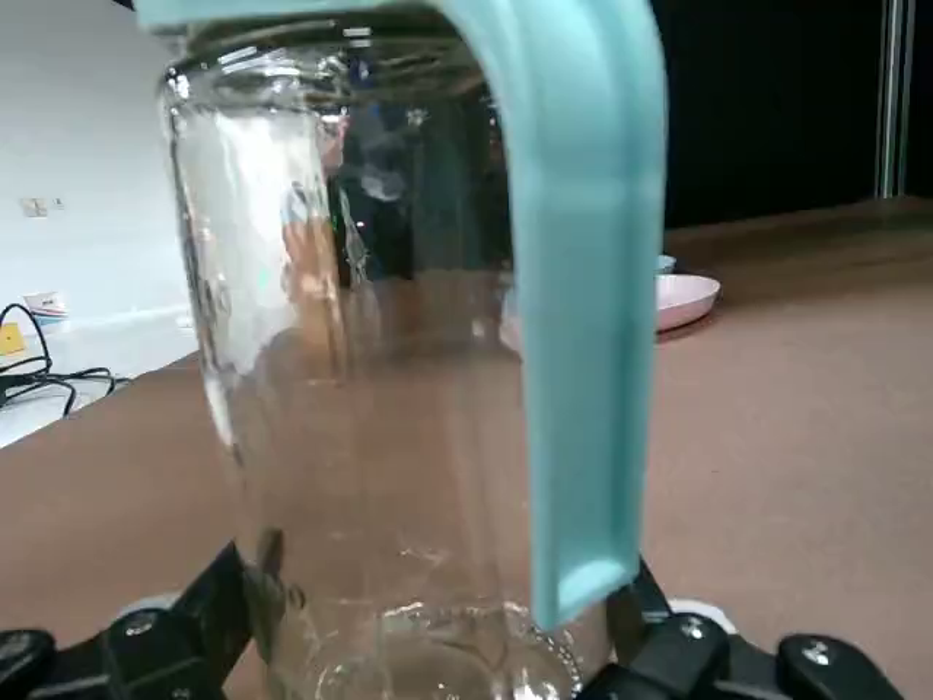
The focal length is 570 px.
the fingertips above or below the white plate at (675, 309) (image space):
Below
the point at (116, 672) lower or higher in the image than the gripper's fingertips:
Lower
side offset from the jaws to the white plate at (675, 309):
Right 16.7 cm
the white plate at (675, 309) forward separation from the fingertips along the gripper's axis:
30.3 cm
